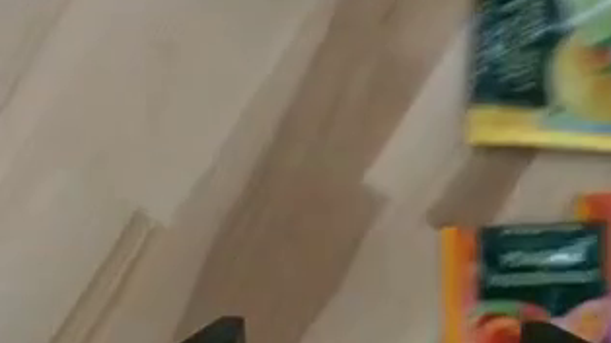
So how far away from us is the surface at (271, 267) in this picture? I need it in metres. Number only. 0.205
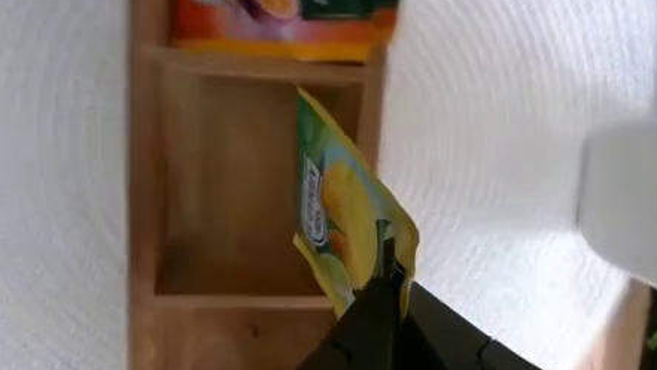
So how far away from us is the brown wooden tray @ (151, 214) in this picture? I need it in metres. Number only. 0.155
